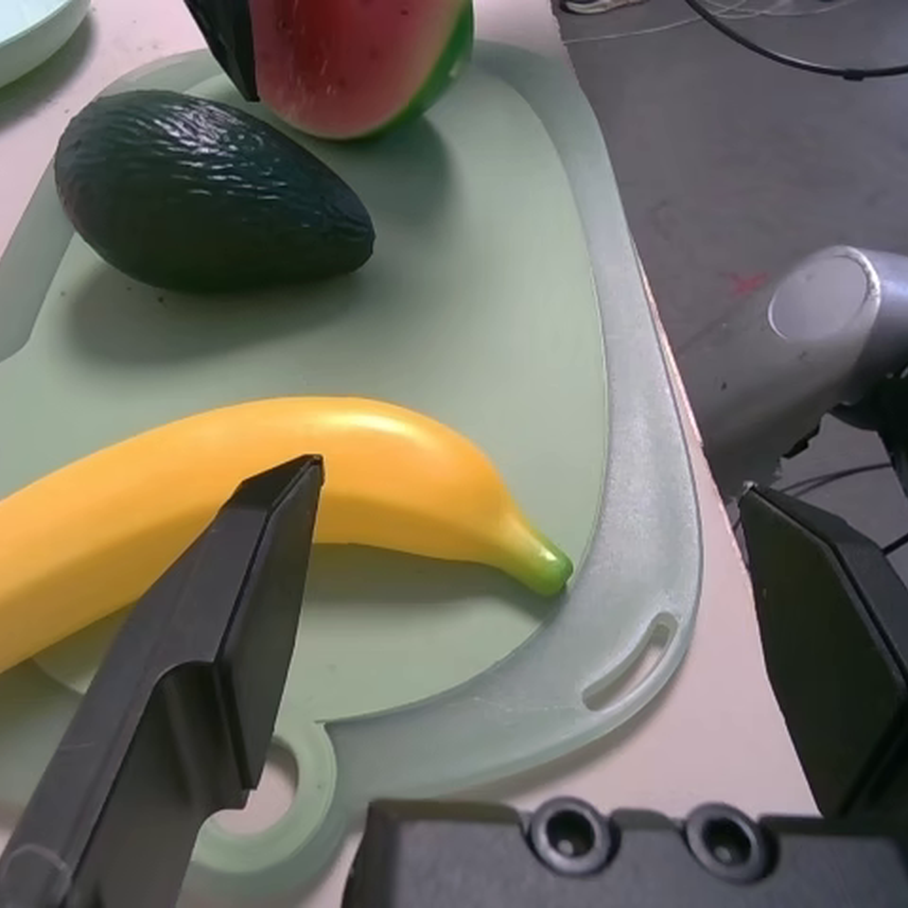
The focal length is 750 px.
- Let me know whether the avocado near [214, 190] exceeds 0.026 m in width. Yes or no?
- yes
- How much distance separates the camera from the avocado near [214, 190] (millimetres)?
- 218 mm
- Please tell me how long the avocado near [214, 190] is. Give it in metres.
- 0.098 m
